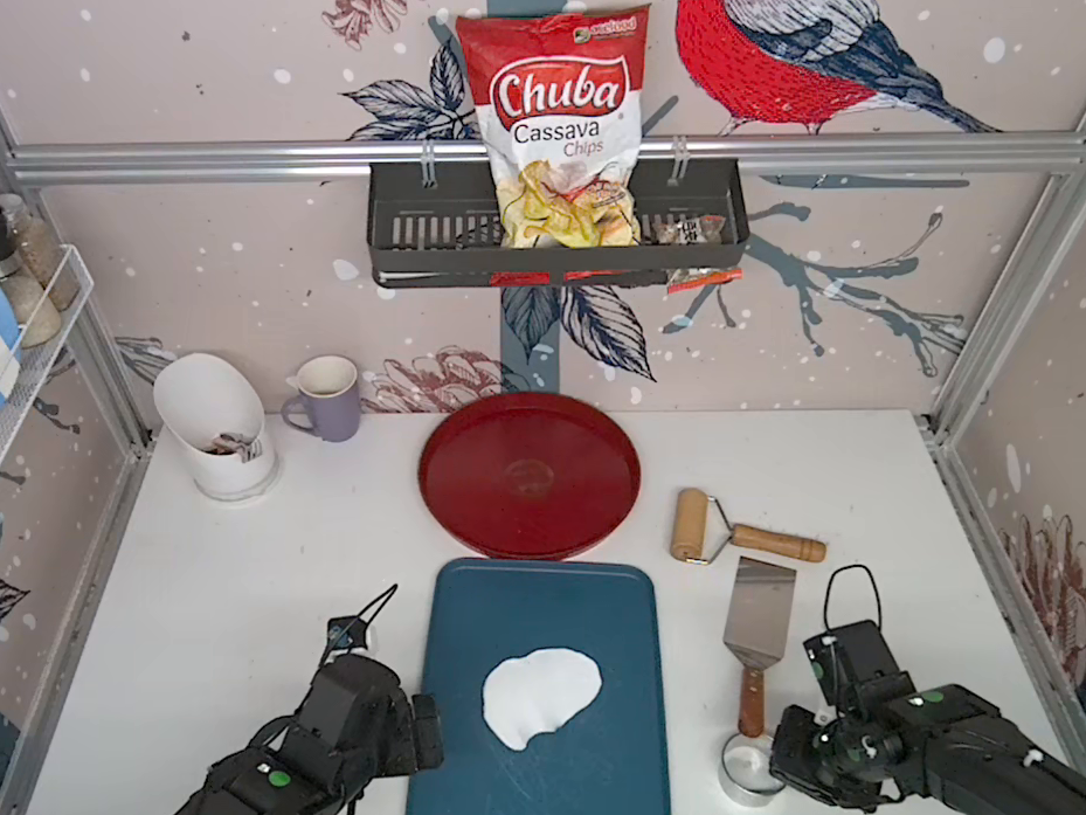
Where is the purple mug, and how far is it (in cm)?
(326, 402), 116.4 cm
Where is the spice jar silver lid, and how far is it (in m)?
(39, 251), 0.869 m
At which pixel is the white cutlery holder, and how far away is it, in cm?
(213, 403), 109.9 cm
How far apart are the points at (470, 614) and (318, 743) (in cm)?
39.4
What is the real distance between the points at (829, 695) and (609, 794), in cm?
27.2
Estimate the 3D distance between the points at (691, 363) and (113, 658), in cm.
85.9
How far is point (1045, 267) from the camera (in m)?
1.04
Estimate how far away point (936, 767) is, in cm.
60.1
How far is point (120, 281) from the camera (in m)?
1.09
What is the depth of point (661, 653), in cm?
99.5
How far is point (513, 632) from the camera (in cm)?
101.0
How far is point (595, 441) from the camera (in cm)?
125.0
